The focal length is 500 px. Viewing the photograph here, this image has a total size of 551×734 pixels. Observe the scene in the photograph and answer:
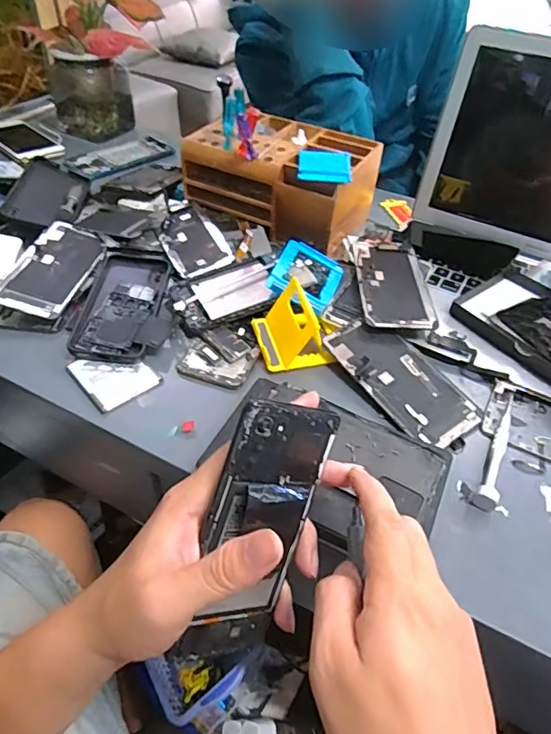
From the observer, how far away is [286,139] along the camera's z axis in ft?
2.029

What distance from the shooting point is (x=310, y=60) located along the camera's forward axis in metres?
0.648

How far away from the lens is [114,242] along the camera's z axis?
583mm

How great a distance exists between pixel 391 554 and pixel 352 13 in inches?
30.23

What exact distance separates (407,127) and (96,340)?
0.733 meters

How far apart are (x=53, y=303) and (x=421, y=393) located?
378 millimetres

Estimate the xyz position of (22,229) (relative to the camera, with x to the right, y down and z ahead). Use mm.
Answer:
(-317, -172, 621)

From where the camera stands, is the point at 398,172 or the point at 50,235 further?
the point at 398,172

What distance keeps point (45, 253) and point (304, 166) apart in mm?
307

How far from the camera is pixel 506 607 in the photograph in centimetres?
33.2

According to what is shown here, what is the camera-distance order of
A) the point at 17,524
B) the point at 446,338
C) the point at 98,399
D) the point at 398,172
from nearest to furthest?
the point at 98,399 → the point at 446,338 → the point at 17,524 → the point at 398,172

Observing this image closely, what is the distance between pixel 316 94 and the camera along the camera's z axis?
654 millimetres

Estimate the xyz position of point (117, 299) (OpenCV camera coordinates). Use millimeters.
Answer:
(-163, -70, 512)

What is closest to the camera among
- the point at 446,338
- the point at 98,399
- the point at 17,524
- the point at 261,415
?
the point at 261,415

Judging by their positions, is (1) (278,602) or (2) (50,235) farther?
(2) (50,235)

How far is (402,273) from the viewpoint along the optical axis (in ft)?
1.818

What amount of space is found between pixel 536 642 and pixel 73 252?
1.860 feet

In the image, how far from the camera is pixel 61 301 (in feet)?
1.702

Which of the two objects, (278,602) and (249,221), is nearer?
(278,602)

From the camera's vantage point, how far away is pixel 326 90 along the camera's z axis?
644 millimetres

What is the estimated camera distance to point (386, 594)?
24.1 centimetres

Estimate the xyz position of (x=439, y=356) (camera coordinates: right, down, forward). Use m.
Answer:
(0.167, -0.011, 0.505)

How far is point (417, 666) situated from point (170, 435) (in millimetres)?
270
